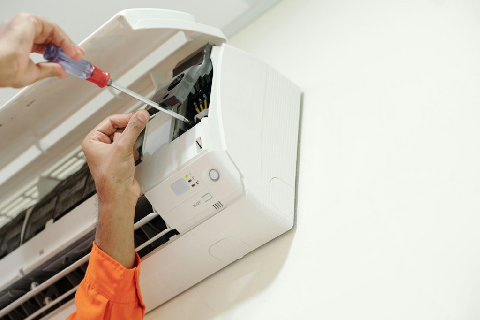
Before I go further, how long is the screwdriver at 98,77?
approximately 0.225 m
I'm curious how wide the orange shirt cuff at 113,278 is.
approximately 0.103 m
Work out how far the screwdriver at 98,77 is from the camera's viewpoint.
approximately 0.996 m
